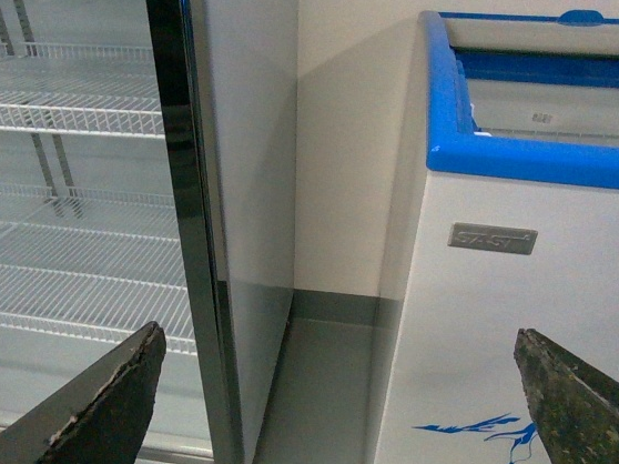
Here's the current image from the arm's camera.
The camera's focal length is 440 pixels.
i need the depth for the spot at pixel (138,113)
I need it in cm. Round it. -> 46
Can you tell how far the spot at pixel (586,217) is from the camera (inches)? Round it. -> 14
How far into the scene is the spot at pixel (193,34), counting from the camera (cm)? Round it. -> 36
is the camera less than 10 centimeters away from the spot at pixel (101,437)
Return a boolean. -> true
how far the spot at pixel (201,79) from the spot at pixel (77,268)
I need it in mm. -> 528
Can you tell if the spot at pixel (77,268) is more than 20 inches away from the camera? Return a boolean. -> true
